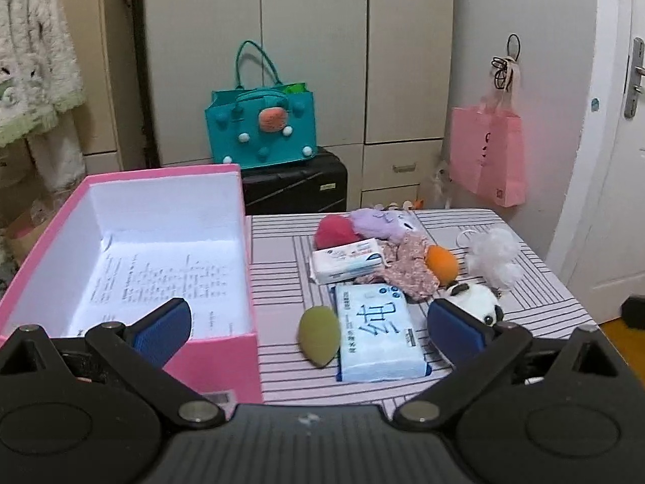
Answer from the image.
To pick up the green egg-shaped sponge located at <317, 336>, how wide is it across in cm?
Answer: approximately 3.8 centimetres
